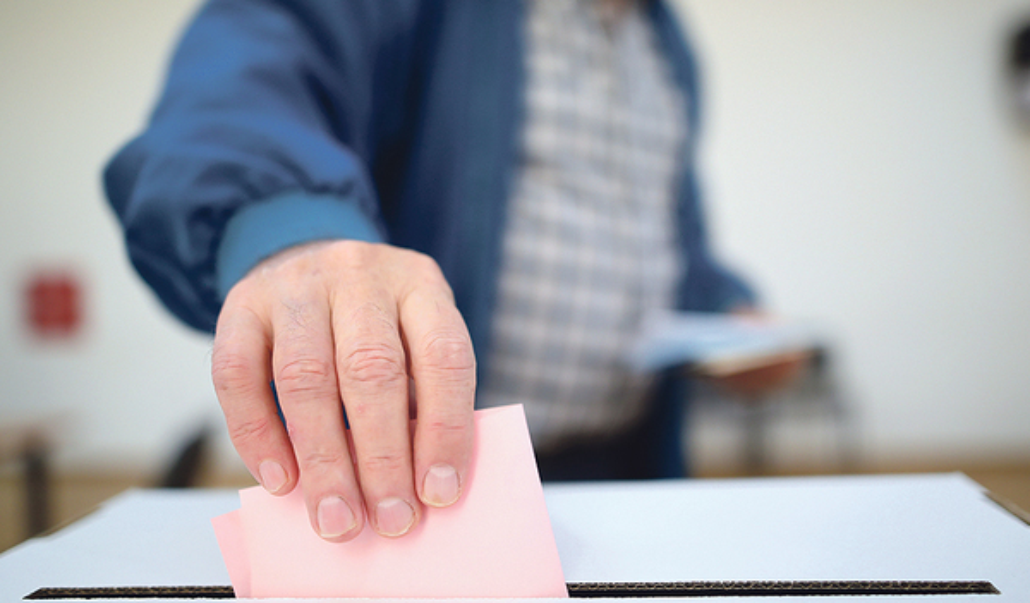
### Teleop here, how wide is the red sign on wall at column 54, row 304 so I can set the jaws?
About 19.0 centimetres, judging by the image.

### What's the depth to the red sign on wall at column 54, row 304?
Roughly 208.1 centimetres.

